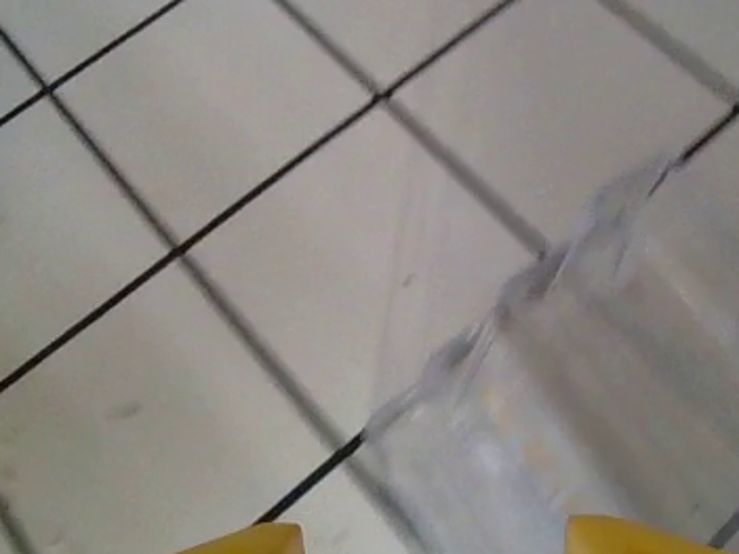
From where the picture was taken, the spot at (702, 232) is about 0.29 m away.
distance from the spot at (565, 137) to the spot at (36, 420) is roughly 0.22 m
The spot at (49, 262) lies at roughly 0.32 m from the camera.
The distance between the camera and the spot at (20, 407) comes out to 0.30 m.
The distance separating the spot at (394, 279) and the spot at (20, 407) is roughly 0.14 m.
